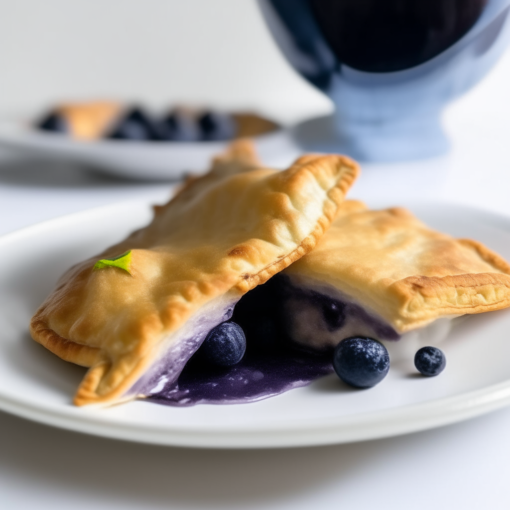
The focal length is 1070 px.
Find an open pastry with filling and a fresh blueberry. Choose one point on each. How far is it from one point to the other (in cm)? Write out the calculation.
Open pastry with filling: pixel (186, 271), depth ≈ 28.9 cm
Fresh blueberry: pixel (361, 361), depth ≈ 27.5 cm
Difference across the image ≈ 5.1 cm
Depth difference = 28.9 - 27.5 = 1.4 cm
Distance = √(difference across the image² + depth difference²) = √(5.1² + 1.4²) = 5.3 cm
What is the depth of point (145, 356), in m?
0.27
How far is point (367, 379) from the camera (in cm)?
27.3
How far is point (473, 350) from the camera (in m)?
0.29
